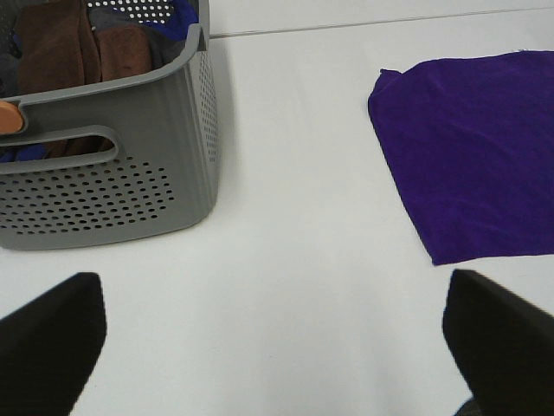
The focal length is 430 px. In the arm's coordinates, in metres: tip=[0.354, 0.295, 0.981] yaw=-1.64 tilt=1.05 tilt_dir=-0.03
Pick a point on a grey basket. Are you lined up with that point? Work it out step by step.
Grey basket: at (130, 172)
Going straight down, the gripper lands: below the picture
Offset right in the picture: about -0.126 m
Offset up in the picture: about 0.186 m
Picture right, in the arm's axes = (cos(yaw), sin(yaw)) = (cos(-1.64), sin(-1.64)) = (-0.069, -0.998)
Picture up, in the arm's axes = (-sin(yaw), cos(yaw)) = (0.998, -0.069)
Move = offset right * picture right + offset up * picture up = -0.126 * (-0.069, -0.998) + 0.186 * (0.998, -0.069) = (0.194, 0.113) m
New position = tip + move = (0.354, 0.295) + (0.194, 0.113) = (0.548, 0.408) m
Length of the move = sqrt(0.194^2 + 0.113^2) = 0.225 m
Lined up (within 0.02 m)? 0.225 >= 0.02, so no
